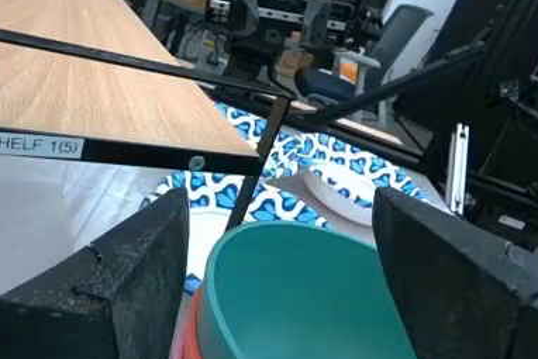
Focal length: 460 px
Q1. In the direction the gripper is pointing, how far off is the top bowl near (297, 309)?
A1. I'd say 96 millimeters.

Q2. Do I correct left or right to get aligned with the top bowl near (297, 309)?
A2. Hmm, right.

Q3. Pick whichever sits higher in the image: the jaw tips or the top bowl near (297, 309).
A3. The jaw tips are higher in the image.

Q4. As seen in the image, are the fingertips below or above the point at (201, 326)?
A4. The fingertips appear above the point at (201, 326) in the image.

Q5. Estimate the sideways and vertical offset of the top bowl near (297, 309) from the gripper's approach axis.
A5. Move 20 millimeters right and 115 millimeters down.

